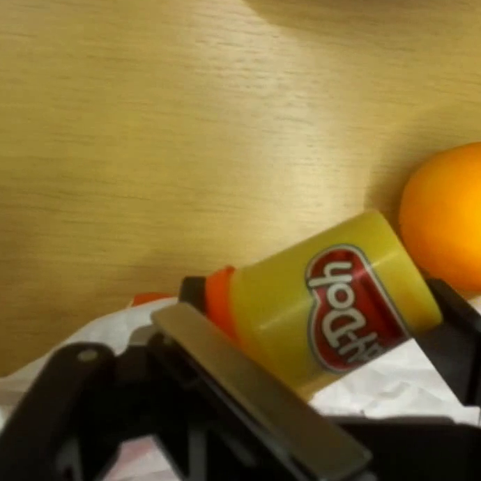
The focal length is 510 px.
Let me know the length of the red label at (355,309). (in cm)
3.2 cm

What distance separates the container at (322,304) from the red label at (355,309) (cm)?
0.8 cm

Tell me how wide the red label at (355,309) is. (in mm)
21 mm

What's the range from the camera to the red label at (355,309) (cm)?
13.4 cm

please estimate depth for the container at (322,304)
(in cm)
13.6 cm

